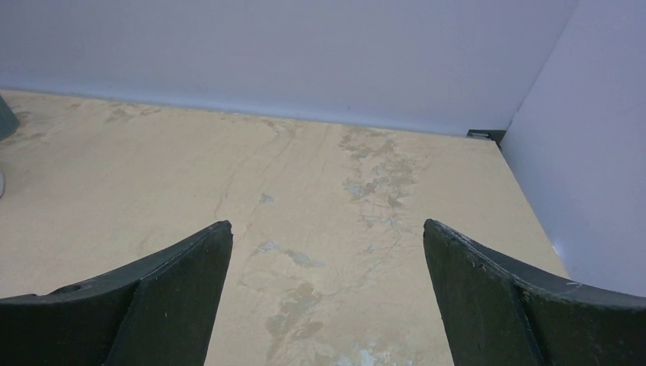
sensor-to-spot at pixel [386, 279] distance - 0.327 m
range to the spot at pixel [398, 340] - 0.284 m
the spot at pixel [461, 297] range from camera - 0.108 m
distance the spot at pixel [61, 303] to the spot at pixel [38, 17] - 0.616 m
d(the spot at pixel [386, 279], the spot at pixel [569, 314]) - 0.274 m
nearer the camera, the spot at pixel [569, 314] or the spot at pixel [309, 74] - the spot at pixel [569, 314]
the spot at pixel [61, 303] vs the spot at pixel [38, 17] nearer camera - the spot at pixel [61, 303]
